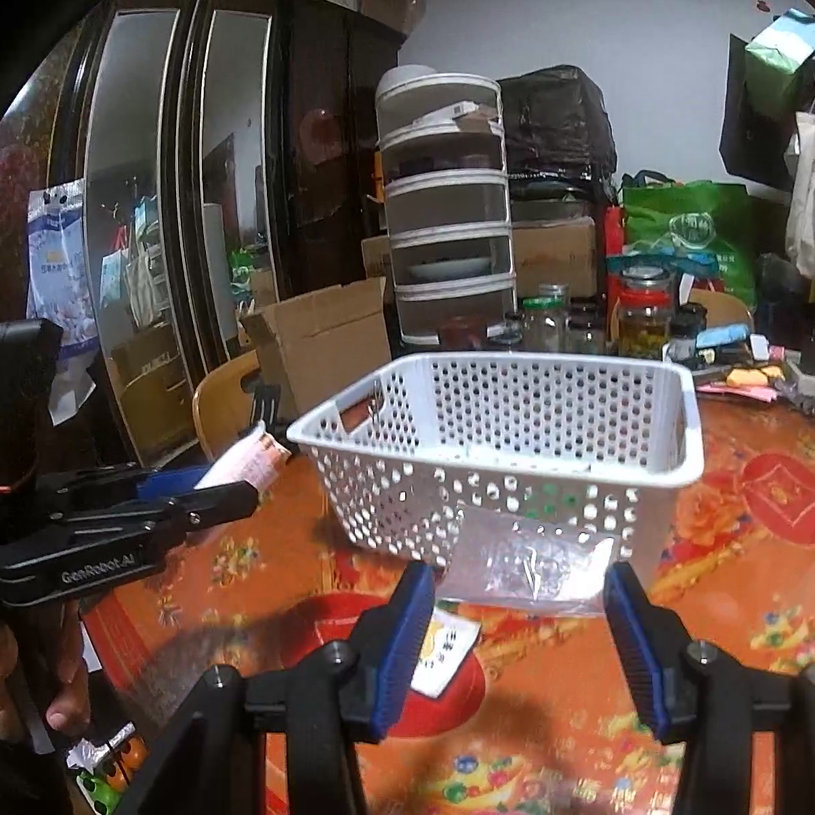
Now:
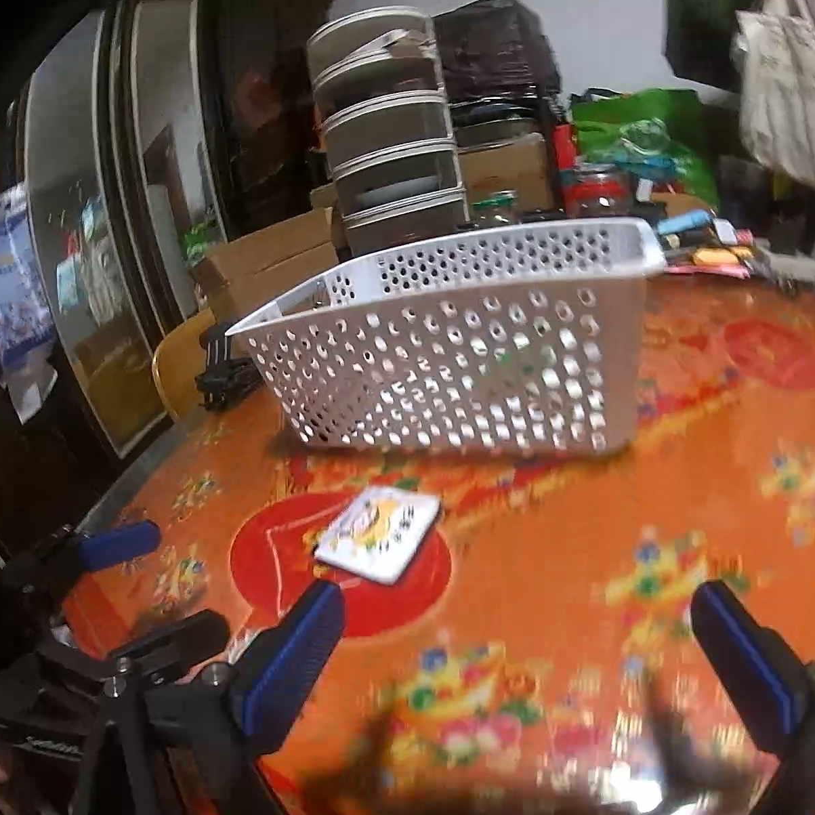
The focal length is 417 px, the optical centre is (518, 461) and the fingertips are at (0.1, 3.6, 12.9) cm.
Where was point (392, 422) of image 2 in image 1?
[441, 549]
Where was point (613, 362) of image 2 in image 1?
[643, 536]
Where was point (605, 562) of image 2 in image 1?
[613, 699]
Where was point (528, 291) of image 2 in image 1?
[584, 484]
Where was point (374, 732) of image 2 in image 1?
[414, 813]
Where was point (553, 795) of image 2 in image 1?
out of view
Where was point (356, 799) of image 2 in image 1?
out of view
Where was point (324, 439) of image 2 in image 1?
[372, 544]
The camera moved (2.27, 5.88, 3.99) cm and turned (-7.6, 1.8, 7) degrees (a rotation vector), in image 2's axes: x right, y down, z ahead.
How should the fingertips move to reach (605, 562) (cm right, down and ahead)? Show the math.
In image 1: (613, 699)
Lens distortion: too large to triangulate
Estimated depth ~ 20.5 cm
Right of the camera ~ 4.5 cm
Down from the camera ~ 5.1 cm
From the fingertips = (right, down, depth) - fingertips = (4.5, 5.1, 20.5) - (0.1, 3.6, 12.9) = (4.4, 1.5, 7.6) cm
If I closed now, would that point be between the fingertips? no
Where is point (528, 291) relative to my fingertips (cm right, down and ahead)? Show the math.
In image 1: (584, 484)
Lens distortion: too large to triangulate
Estimated depth ~ 18.4 cm
Right of the camera ~ 0.5 cm
Down from the camera ~ -8.0 cm
From the fingertips = (right, down, depth) - fingertips = (0.5, -8.0, 18.4) - (0.1, 3.6, 12.9) = (0.4, -11.6, 5.5) cm
If I closed now, would that point be between the fingertips? no
